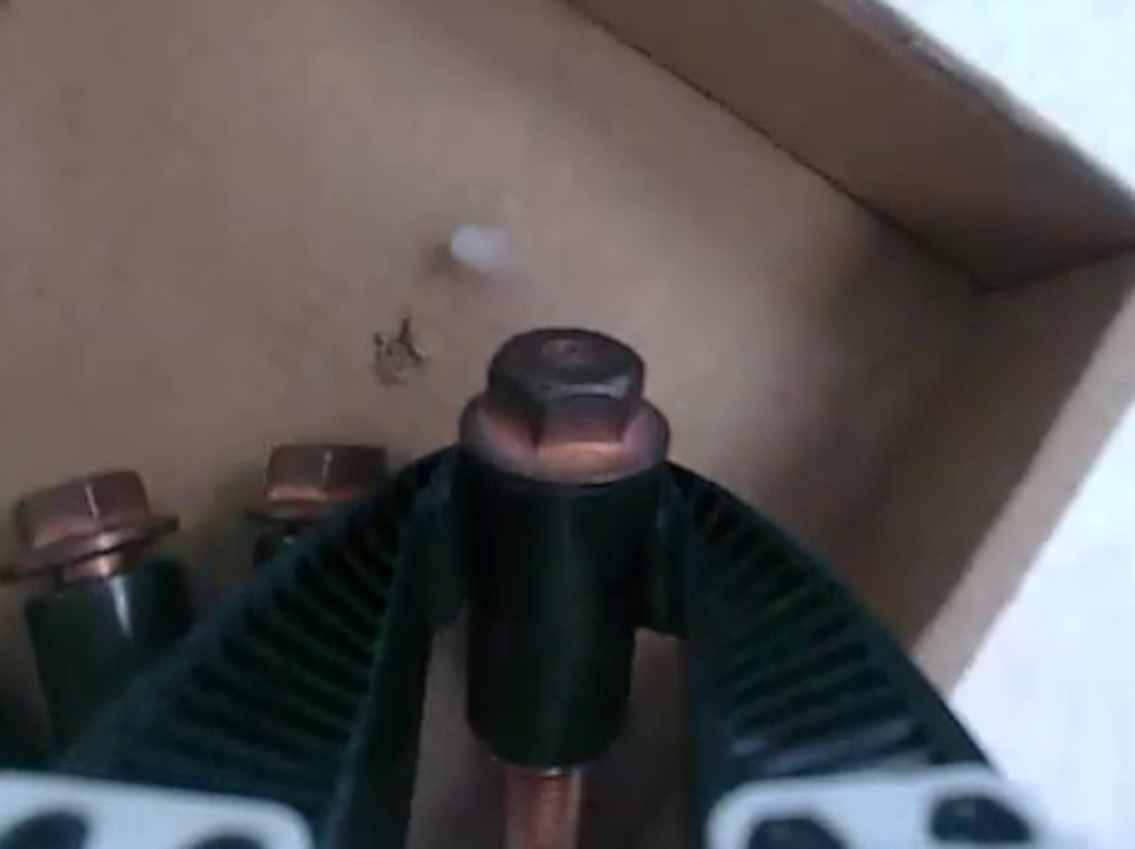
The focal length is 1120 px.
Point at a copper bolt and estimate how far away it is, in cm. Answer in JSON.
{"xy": [83, 527], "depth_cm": 15.3}
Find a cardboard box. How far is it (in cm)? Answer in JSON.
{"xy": [177, 11], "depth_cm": 19.1}
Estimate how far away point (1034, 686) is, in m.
0.184
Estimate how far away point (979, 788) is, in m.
0.079
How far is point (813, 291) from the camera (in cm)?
19.0
